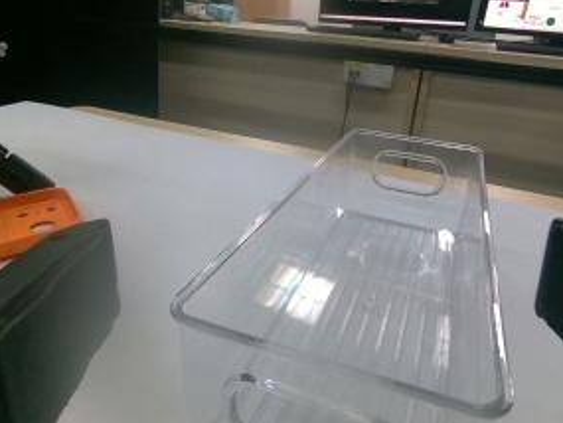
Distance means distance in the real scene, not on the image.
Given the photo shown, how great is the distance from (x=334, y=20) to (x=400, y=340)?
5.946 feet

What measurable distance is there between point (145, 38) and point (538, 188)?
137.7 centimetres

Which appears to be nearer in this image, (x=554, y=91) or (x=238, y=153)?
(x=238, y=153)

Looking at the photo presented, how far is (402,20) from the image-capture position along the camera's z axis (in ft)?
5.552

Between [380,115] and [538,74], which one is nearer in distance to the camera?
[538,74]

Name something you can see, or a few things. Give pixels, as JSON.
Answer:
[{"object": "clear plastic bin", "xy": [364, 263]}]

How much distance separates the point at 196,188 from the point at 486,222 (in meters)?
0.269

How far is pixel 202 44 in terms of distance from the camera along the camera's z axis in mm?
1283

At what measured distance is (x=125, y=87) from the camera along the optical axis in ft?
4.773

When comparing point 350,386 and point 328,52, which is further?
point 328,52

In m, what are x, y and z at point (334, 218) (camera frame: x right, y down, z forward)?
(0.043, 0.006, 0.348)

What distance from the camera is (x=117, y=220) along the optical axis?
1.116ft

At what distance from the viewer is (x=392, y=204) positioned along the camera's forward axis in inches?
14.01

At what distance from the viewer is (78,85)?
152.1 centimetres

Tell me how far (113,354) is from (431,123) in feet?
4.740

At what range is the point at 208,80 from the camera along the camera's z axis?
66.56 inches

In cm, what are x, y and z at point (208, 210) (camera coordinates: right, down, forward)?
(-6.1, -0.1, 36.1)

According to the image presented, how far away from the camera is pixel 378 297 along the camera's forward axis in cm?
26.4
